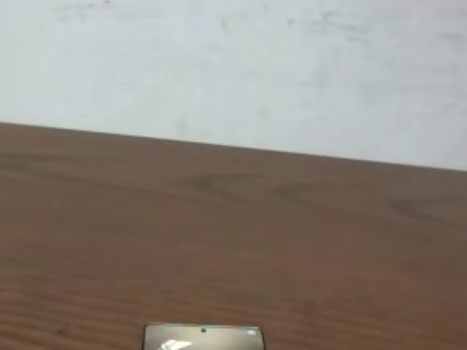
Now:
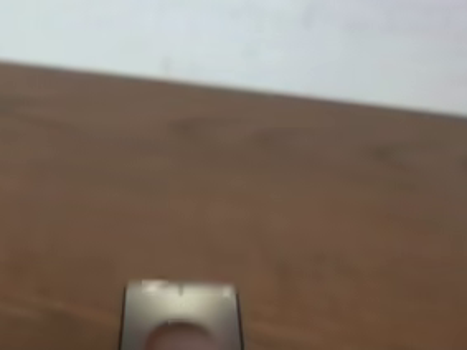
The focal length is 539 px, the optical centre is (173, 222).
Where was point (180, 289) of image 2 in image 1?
[203, 327]
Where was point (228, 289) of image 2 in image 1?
[253, 328]
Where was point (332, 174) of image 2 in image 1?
[352, 226]
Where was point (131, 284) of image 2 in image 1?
[150, 323]
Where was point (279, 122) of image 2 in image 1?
[295, 180]
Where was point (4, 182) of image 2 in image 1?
[21, 229]
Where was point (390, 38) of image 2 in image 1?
[400, 100]
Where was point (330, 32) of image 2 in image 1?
[342, 94]
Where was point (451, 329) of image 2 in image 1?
out of view
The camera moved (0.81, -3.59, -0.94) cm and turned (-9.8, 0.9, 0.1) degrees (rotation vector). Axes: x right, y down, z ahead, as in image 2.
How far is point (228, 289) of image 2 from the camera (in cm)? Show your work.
In image 1: (253, 328)
Lens distortion: small
Without the rotation = (253, 328) rotated by (9.8, -0.9, -0.1) degrees = (243, 234)
Shift in y = 234 - 289 = -55 px
Pixels from centre = 234 - 222 = 12 px
Depth = (focal length × move down - pixels from centre × move ahead) / shift = (539 × (-3.59) - 12 × (-0.94)) / (-55) = (-1935.01 - (-11.28)) / (-55) = -1923.73 / (-55) = 35.0 cm
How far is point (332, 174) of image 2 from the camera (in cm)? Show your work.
In image 1: (352, 226)
Lens distortion: small
Without the rotation = (352, 226) rotated by (9.8, -0.9, -0.1) degrees = (345, 133)
Shift in y = 133 - 174 = -41 px
Pixels from centre = 133 - 222 = -89 px
Depth = (focal length × move down - pixels from centre × move ahead) / shift = (539 × (-3.59) - (-89) × (-0.94)) / (-41) = (-1935.01 - 83.66) / (-41) = -2018.67 / (-41) = 49.2 cm
